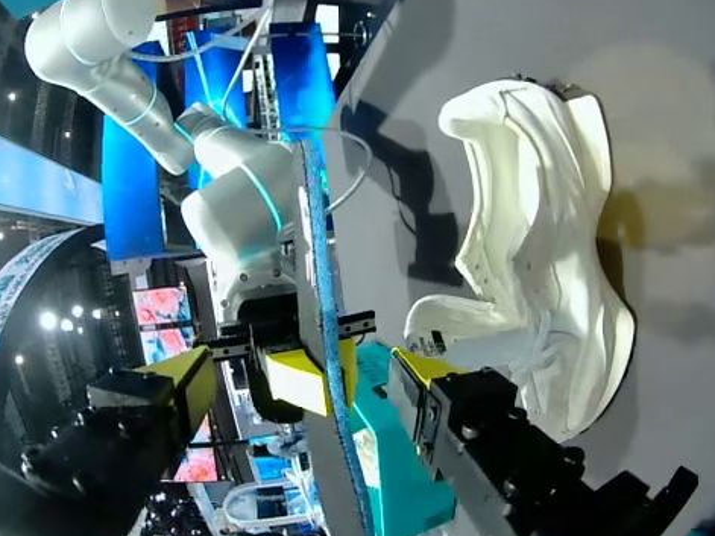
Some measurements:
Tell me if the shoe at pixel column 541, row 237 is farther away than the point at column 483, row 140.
Nope.

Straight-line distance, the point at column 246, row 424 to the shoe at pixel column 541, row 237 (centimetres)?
702.3 cm.

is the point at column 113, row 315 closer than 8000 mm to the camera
Yep.

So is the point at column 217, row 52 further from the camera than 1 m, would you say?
Yep.

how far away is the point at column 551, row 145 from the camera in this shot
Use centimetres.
15.9 cm.

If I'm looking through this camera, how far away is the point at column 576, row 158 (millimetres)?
163 mm.

